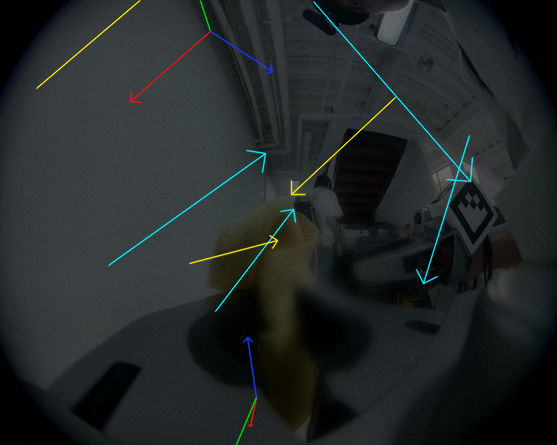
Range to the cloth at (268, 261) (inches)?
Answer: approximately 3.3 inches
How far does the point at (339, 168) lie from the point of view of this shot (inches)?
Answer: approximately 85.7 inches
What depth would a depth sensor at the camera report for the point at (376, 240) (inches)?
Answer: approximately 51.6 inches
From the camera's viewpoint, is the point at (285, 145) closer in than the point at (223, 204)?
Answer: nope
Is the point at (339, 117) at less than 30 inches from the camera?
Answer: nope
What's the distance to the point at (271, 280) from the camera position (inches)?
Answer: approximately 3.1 inches
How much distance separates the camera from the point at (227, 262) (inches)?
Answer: approximately 2.8 inches
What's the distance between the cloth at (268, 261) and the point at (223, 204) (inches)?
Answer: approximately 40.5 inches
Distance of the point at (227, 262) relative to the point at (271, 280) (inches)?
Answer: approximately 1.2 inches
